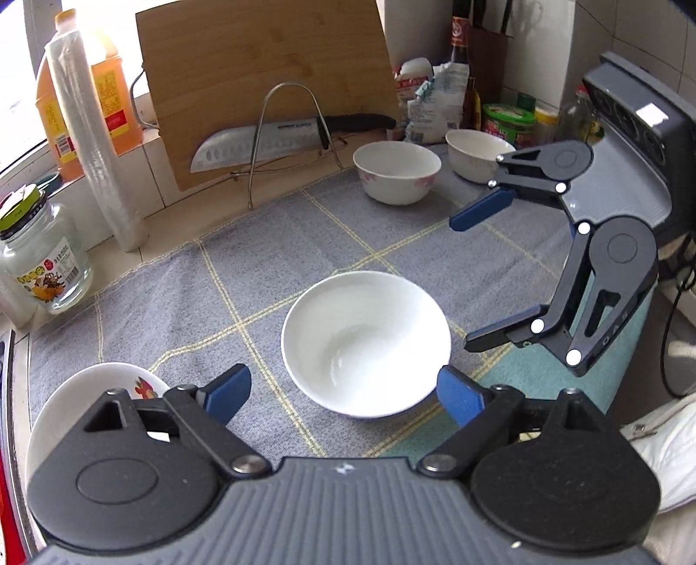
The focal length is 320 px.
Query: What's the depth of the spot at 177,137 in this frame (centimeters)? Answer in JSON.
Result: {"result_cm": 31.1}
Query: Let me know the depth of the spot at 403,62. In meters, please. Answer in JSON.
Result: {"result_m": 0.494}
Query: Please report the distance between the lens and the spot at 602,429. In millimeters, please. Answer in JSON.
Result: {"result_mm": 57}
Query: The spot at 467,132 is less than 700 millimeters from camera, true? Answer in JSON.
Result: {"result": true}
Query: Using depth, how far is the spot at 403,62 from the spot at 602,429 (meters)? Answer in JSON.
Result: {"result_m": 0.643}
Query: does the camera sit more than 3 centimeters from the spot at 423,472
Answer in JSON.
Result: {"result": true}
